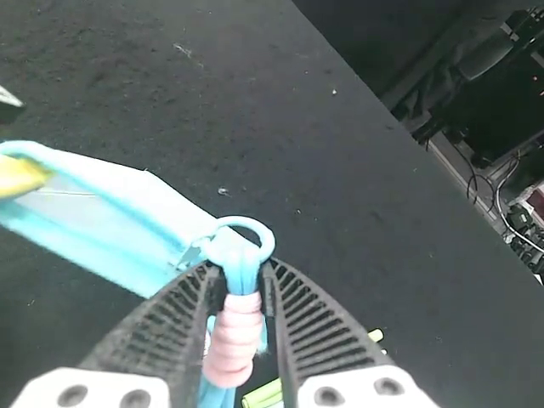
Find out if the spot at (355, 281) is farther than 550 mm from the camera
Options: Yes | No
No
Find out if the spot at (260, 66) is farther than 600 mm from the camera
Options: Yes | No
No
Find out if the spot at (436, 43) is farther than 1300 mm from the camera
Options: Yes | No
No
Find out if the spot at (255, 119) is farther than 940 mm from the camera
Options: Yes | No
No
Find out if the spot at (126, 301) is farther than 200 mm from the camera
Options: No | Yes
Yes
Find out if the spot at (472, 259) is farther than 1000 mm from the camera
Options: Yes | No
No
